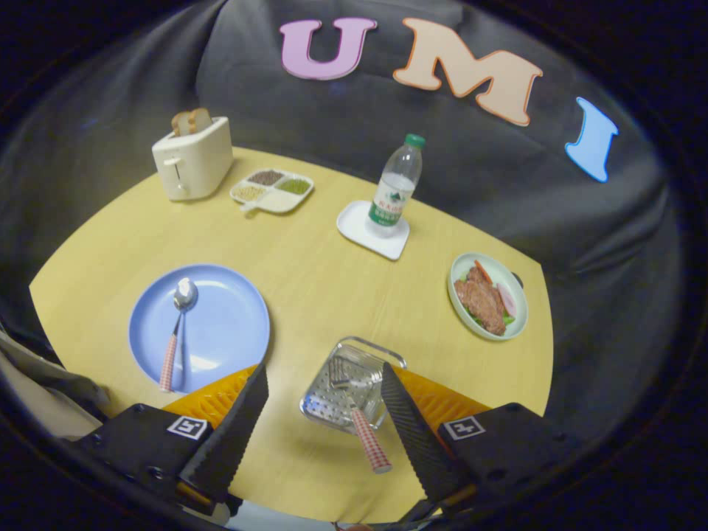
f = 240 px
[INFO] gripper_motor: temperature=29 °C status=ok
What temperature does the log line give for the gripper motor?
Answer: The log gives the gripper motor temperature as 29 °C.
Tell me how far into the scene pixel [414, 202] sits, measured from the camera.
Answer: 57.7 centimeters
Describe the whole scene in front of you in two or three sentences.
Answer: A light yellow table is set with a blue plate holding a spoon, a metal basket with a fork, a toaster with bread, a divided dish, a bottle on a small white tray, and a bowl of food. Behind the table hangs dark fabric with large colourful letters on it. Your two gripper fingers reach in from the bottom of the view.
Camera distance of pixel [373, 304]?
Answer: 36.6 centimeters
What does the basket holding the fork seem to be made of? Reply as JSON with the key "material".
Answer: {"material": "metal"}
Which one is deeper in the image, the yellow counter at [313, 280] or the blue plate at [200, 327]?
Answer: The yellow counter
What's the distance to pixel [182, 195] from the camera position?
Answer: 40.9 centimeters
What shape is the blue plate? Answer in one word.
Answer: Round
